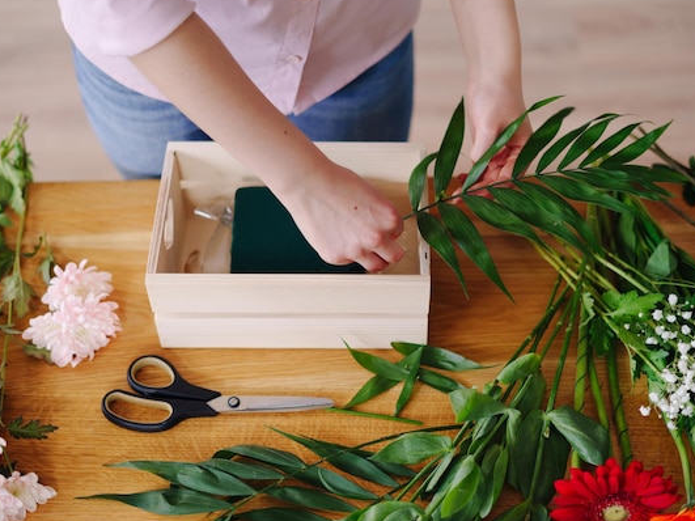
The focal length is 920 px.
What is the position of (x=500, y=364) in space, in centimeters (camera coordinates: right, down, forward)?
(19, 13, 111)

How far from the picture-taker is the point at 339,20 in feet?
4.08

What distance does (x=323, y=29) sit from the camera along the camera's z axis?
124 cm

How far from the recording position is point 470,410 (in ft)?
3.08

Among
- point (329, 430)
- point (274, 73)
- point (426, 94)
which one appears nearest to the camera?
point (329, 430)

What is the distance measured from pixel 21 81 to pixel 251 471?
1911mm

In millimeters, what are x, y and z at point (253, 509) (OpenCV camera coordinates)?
(-100, 264, 978)

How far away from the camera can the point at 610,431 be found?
3.44ft

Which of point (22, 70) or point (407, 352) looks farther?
point (22, 70)

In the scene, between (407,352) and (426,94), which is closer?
(407,352)

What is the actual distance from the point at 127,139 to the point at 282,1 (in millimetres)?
345

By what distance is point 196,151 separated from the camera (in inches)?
46.4

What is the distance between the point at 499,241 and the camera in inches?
48.3

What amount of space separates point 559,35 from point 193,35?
1.93 m

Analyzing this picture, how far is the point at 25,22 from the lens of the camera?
8.80ft

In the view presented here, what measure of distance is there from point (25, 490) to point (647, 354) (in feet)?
2.25

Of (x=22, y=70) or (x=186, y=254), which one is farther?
(x=22, y=70)

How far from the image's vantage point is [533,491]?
3.09ft

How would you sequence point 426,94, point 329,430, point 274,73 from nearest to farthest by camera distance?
1. point 329,430
2. point 274,73
3. point 426,94

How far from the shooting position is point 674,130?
245cm

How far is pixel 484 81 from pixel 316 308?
0.37 meters

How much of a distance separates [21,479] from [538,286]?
0.66m

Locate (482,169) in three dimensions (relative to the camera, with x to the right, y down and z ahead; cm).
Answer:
(16, -11, 109)
